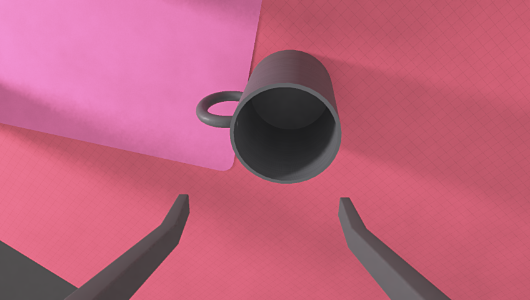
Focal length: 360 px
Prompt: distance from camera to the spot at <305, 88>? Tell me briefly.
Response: Somewhere near 254 mm.

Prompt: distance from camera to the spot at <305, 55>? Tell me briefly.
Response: Somewhere near 330 mm.

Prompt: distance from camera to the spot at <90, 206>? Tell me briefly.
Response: Somewhere near 457 mm.

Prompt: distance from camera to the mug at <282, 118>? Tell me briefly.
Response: Somewhere near 371 mm.

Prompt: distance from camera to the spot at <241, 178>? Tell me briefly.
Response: Somewhere near 416 mm.

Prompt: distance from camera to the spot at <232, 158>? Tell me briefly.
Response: Somewhere near 404 mm.

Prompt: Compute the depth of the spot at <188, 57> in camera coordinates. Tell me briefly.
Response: About 355 mm from the camera.

